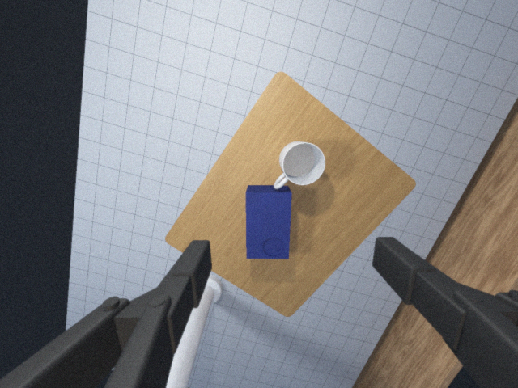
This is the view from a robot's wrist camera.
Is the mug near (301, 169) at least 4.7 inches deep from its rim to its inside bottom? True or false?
false
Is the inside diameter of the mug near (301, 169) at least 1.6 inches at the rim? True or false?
true
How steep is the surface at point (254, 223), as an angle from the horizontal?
0 deg
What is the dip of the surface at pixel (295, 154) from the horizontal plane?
0 deg
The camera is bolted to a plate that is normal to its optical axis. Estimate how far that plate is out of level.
15 deg
